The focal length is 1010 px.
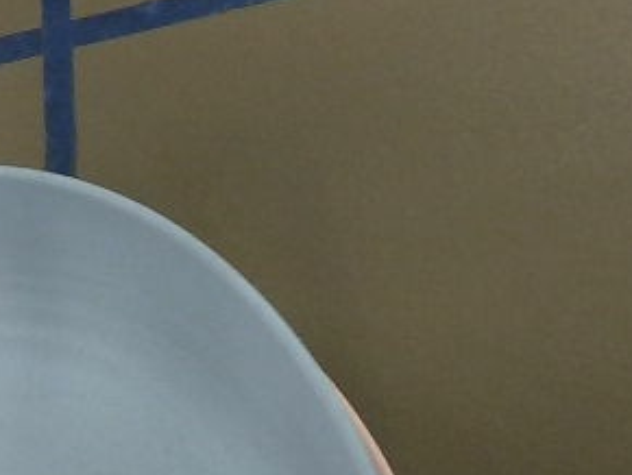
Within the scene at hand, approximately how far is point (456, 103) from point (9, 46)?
0.471ft

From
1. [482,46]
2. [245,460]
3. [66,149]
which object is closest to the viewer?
[245,460]

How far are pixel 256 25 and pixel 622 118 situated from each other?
11.0 cm

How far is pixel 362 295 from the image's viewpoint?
26.7 cm

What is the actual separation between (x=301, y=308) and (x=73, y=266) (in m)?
0.070

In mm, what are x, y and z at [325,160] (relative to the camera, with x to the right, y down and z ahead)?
(3, -22, 281)

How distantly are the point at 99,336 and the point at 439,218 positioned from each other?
95 millimetres

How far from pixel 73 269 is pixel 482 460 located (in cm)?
10.8

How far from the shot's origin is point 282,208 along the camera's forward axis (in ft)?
0.919

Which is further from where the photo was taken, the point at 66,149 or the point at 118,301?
the point at 66,149

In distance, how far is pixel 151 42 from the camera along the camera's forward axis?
307 millimetres

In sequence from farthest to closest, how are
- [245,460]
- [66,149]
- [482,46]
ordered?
1. [66,149]
2. [482,46]
3. [245,460]

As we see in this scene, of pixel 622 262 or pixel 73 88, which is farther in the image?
pixel 73 88

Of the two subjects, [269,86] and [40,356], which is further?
[269,86]

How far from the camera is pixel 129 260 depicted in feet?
0.724

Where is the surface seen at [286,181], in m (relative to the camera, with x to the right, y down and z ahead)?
(-0.008, -0.016, 0.282)

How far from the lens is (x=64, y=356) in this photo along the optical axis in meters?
0.226

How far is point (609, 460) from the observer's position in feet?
0.786

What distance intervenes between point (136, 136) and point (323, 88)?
0.058 metres

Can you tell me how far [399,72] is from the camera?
28.3 cm

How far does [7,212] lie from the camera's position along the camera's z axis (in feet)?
0.709

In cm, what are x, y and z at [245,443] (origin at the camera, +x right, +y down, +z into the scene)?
(-1.5, 4.4, 21.4)

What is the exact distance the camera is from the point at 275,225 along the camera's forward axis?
279 mm
